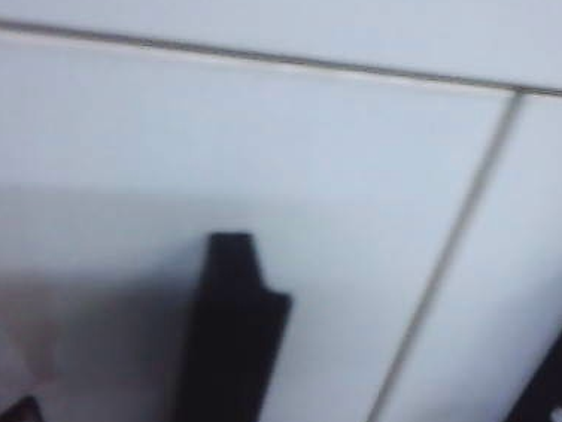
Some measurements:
Of the surface at column 91, row 72 and the surface at column 3, row 294, the one in front from the camera's view is the surface at column 91, row 72.
The distance from the camera to the surface at column 52, row 8 is eight centimetres.
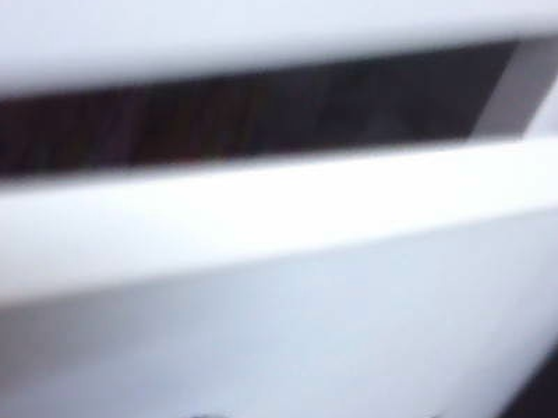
Of the surface at column 497, row 91 and the surface at column 95, row 6, the one in front from the camera's view is the surface at column 95, row 6.
The distance from the camera to the surface at column 56, row 6 is nine centimetres.
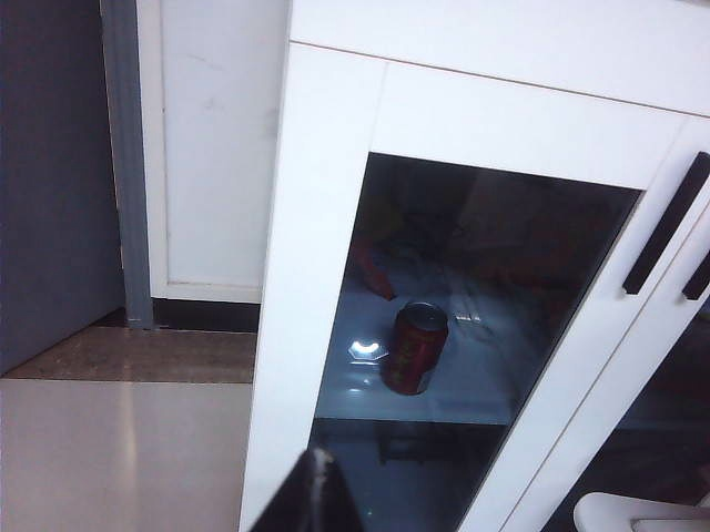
Of the surface at column 627, row 324 and the surface at column 458, row 397, the one in front from the camera's view is the surface at column 627, row 324.
The distance from the camera to the surface at column 427, row 29 is thirty-six centimetres.
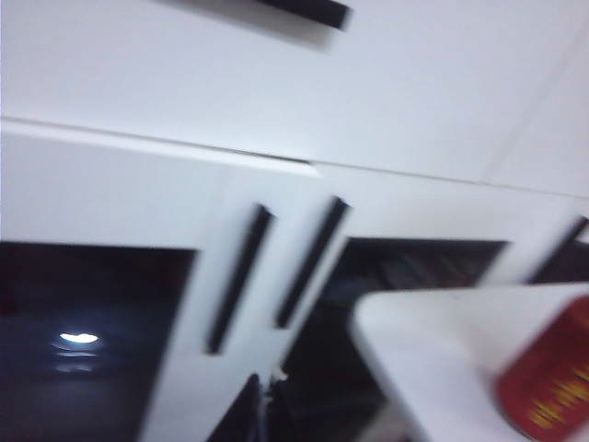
Of the surface at column 213, row 389 and the surface at column 4, row 42, the one in front from the camera's view is the surface at column 4, row 42.
The distance from the camera to the surface at column 5, row 306 is thirty centimetres.
